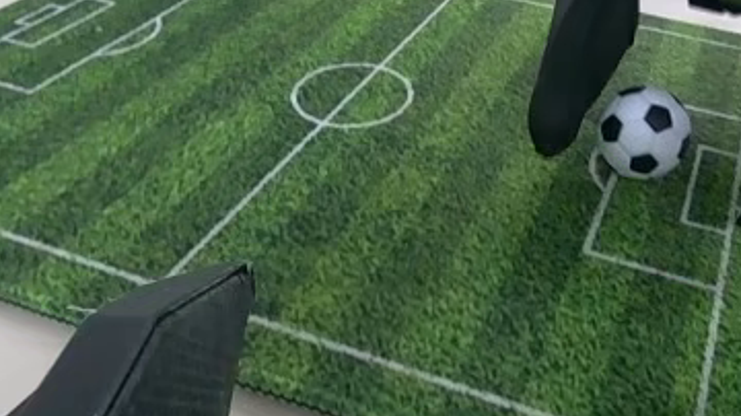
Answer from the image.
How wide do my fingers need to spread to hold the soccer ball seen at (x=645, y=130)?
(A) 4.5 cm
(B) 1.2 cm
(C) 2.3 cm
C

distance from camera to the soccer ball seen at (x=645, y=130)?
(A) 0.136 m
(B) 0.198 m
B

